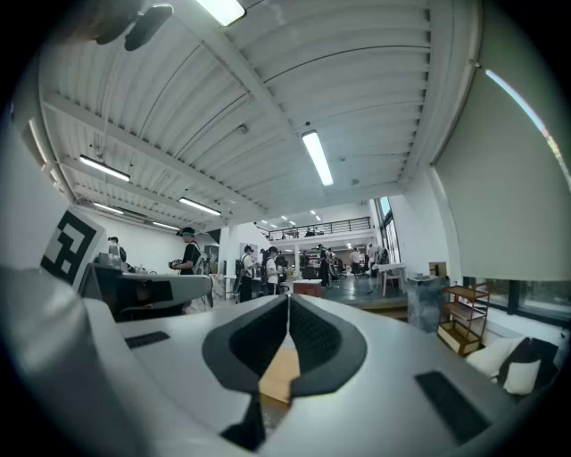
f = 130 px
Next, the distance between the point at <235, 170> and the point at <293, 161>. Report lengths in m. Use a full sentence.
Measured point to point, the point at <235, 170> and the point at <293, 161> are 1.08 metres apart.
is the point at <288, 124> behind the point at <196, 203> depth-wise
No.
what depth is the point at <364, 306> at
Report lengths in m. Use a full sentence.
As far as I can tell, the point at <364, 306> is 2.32 metres from the camera.
depth of the point at <293, 182>
Report lengths in m. Use a full sentence.
The distance from the camera to the point at <293, 182> is 2.81 metres.
Between the point at <288, 124> and the point at <293, 182>, what's the distance? Report lengths in m. Use a full sentence.
The actual distance between the point at <288, 124> and the point at <293, 182> is close to 1.40 metres.
